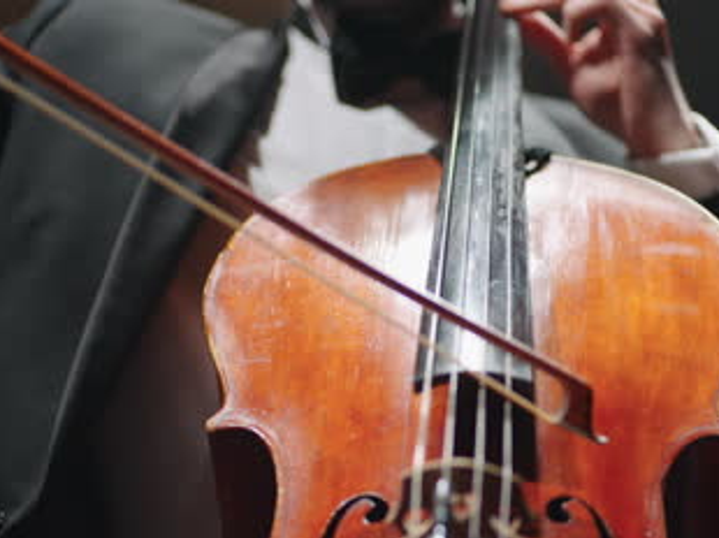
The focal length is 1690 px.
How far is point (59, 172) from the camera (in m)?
1.226
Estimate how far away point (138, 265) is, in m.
1.158
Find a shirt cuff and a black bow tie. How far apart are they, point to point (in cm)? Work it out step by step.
Shirt cuff: pixel (696, 165), depth ≈ 121.6 cm
Black bow tie: pixel (388, 61), depth ≈ 136.6 cm
Difference in the image plane ≈ 23.9 cm
Depth difference = 136.6 − 121.6 = 15.0 cm
Total distance = √(difference in the image plane² + depth difference²) = √(23.9² + 15.0²) = 28.2 cm
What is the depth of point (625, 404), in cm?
97.3
